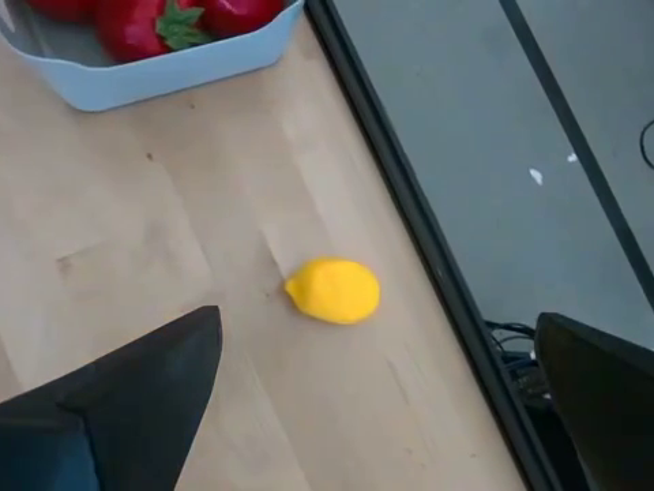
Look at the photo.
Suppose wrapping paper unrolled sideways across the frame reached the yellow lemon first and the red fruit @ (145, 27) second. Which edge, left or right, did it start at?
right
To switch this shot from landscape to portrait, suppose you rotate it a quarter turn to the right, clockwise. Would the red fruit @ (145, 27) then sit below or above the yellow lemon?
above
